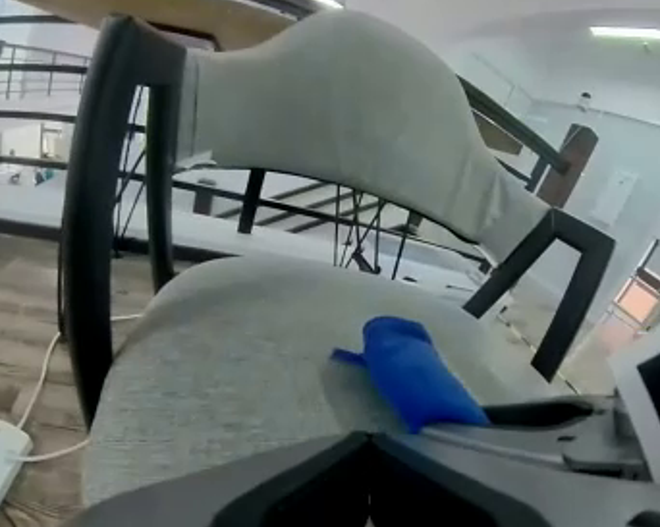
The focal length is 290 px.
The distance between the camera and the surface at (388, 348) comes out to 0.19 meters.
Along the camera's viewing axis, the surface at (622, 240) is 2.24 meters out.
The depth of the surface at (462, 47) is 3.00 meters.
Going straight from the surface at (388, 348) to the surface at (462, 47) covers 4.25 meters.
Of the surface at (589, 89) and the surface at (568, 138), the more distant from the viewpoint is the surface at (589, 89).
